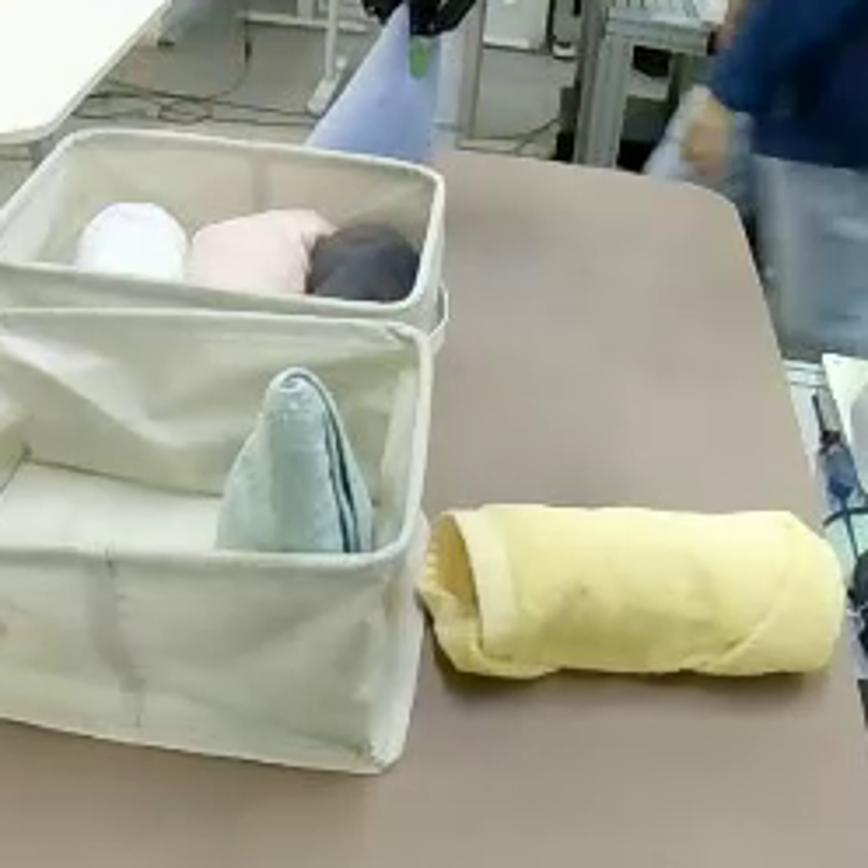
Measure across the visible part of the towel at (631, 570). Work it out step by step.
Real span: about 8.8 cm
Edges: (631, 512), (631, 673)
Apparent span = 673 - 512 = 161 px
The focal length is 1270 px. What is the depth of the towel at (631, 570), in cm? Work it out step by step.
Depth = focal length * real span / apparent span = 1270 * 8.8 / 161 = 69.4 cm
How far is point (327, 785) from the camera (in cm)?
62.7
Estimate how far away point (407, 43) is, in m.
0.990
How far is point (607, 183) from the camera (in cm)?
117.7
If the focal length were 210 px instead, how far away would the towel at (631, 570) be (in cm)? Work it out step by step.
Depth = focal length * real span / apparent span = 210 * 8.8 / 161 = 11.5 cm
